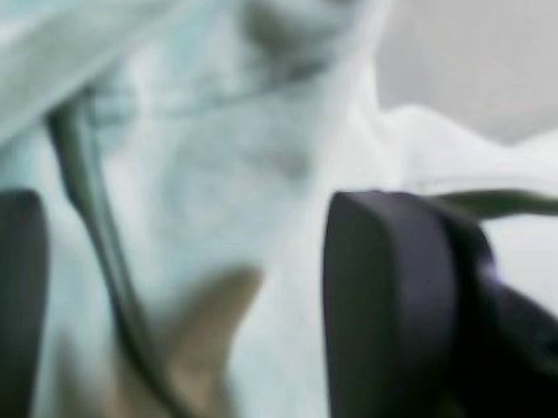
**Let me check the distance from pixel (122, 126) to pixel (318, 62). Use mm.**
approximately 39 mm

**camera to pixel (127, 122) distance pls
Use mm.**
approximately 123 mm

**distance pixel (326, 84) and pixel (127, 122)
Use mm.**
approximately 38 mm

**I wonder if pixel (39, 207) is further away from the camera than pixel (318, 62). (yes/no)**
no

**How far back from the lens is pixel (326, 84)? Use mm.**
approximately 137 mm

